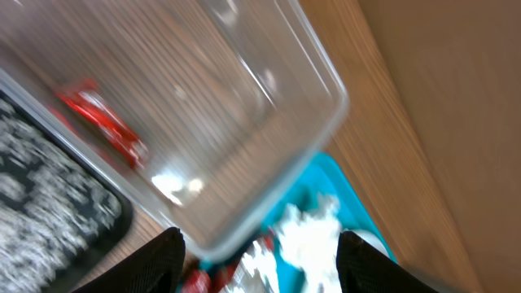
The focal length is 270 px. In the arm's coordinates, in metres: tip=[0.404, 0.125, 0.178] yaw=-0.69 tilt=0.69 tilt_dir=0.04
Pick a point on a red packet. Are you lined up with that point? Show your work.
Red packet: pixel (102, 125)
Where the gripper would land if lowered vertically: (159, 178)
Offset right in the image ≈ -0.048 m
Offset up in the image ≈ 0.049 m
Image right, in the arm's axes = (cos(yaw), sin(yaw)) = (cos(-0.69), sin(-0.69)) = (0.771, -0.637)
Image up, in the arm's axes = (-sin(yaw), cos(yaw)) = (0.637, 0.771)
Move = offset right * image right + offset up * image up = -0.048 * (0.771, -0.637) + 0.049 * (0.637, 0.771) = (-0.006, 0.068) m
New position = tip + move = (0.404, 0.125) + (-0.006, 0.068) = (0.398, 0.193) m
Length of the move = sqrt((-0.006)^2 + 0.068^2) = 0.068 m
Lined up (within 0.02 m)? 0.068 >= 0.02, so no
